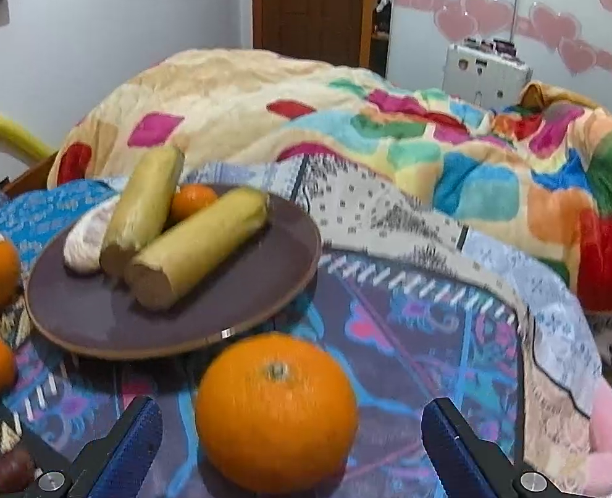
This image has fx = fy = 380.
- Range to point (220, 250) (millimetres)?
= 221
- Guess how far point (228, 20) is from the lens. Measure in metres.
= 2.302
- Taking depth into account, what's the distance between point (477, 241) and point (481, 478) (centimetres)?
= 39.1
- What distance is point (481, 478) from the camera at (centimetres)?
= 6.5
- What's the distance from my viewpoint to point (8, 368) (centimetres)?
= 15.1
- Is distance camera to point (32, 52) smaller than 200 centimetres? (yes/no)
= yes
